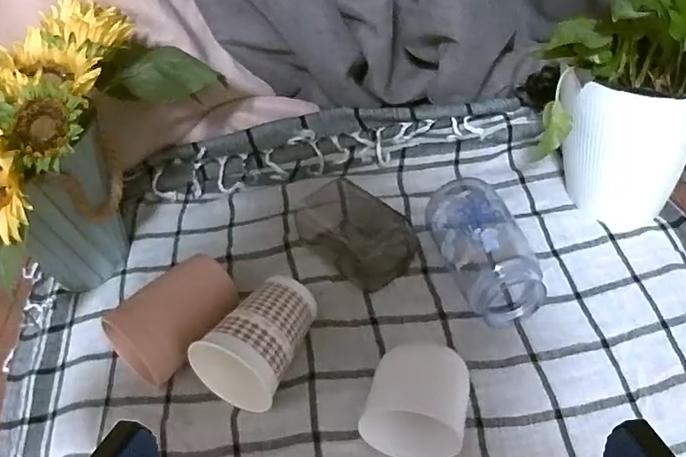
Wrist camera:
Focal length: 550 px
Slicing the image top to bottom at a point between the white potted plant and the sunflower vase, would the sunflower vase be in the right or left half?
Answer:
Left
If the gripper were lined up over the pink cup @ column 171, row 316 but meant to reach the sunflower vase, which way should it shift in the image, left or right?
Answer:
Left
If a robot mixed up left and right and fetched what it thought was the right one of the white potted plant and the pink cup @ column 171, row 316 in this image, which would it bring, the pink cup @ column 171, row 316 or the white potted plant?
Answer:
The pink cup
